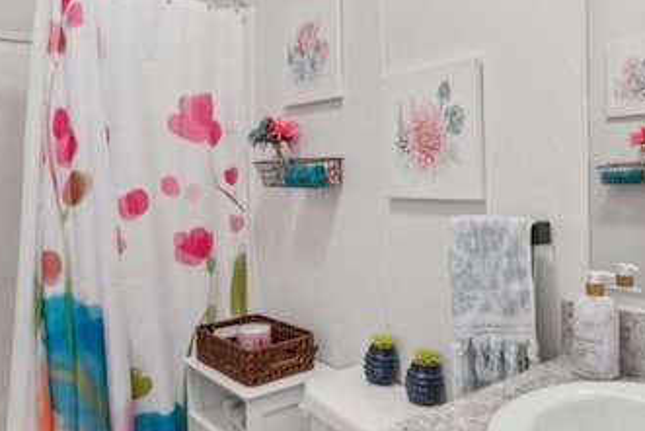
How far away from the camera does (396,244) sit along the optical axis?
4.80 feet

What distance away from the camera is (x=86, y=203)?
5.63ft

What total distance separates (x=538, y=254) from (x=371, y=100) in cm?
65

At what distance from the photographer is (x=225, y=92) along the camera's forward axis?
78.0 inches

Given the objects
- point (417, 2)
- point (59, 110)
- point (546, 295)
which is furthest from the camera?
point (59, 110)

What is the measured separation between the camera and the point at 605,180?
0.99 meters

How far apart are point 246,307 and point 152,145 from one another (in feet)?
2.17

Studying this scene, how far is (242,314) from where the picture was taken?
205cm

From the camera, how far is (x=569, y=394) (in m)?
0.88

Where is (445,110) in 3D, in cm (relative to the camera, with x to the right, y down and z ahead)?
(29, -25, 127)

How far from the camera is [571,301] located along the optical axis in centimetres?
105

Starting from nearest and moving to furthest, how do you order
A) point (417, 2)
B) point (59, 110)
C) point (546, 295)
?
point (546, 295) < point (417, 2) < point (59, 110)

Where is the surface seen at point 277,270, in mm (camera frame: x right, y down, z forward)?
(-149, 182, 1970)

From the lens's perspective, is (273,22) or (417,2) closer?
(417,2)

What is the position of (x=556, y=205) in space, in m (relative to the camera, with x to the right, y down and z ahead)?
(0.46, -0.02, 1.07)

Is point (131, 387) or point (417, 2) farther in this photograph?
point (131, 387)

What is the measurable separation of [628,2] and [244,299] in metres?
1.55

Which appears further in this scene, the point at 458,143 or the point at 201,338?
the point at 201,338

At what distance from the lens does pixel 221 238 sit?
2.00m

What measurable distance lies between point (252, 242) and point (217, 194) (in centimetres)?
22

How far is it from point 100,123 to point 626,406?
1.54m

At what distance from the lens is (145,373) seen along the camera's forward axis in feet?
6.18

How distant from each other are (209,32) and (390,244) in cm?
104
